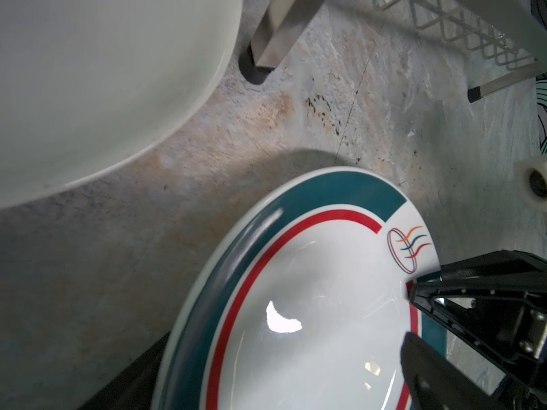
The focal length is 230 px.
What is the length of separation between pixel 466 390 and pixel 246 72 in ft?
0.470

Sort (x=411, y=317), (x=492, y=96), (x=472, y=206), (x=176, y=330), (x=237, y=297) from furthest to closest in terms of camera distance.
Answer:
(x=492, y=96), (x=472, y=206), (x=411, y=317), (x=237, y=297), (x=176, y=330)

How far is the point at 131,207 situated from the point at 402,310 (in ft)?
0.597

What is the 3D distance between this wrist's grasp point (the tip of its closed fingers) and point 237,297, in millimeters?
28

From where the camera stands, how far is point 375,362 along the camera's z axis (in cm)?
14.8

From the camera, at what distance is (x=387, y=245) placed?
155mm

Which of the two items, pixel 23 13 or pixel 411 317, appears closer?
pixel 23 13

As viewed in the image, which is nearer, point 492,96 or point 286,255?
point 286,255

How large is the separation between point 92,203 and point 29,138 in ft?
0.082

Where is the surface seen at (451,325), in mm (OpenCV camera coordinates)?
(130, 82, 156)

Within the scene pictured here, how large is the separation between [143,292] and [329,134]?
12.9cm

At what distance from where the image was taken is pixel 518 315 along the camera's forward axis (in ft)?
0.441

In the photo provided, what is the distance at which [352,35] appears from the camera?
0.168 metres

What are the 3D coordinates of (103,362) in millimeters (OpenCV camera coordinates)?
(-62, 54, 88)

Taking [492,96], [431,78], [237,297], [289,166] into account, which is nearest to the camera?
[237,297]

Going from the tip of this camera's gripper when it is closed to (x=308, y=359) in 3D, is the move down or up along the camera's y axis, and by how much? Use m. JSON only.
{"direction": "down", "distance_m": 0.028}

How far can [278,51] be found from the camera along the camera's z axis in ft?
0.347

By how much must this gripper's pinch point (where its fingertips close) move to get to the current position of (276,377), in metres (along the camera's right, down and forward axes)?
(-0.005, 0.028, 0.022)

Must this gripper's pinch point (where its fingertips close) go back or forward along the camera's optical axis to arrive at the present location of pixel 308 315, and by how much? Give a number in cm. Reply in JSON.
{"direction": "forward", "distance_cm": 3.4}

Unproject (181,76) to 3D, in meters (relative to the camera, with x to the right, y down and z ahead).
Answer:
(-0.034, -0.045, 0.090)

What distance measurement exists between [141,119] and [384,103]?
0.177 meters

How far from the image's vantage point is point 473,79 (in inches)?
11.26

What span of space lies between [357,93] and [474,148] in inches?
8.78

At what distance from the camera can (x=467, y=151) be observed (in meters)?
0.265

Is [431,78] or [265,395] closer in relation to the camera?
[265,395]

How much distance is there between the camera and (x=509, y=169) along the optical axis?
1.138 feet

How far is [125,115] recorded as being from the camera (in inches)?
3.24
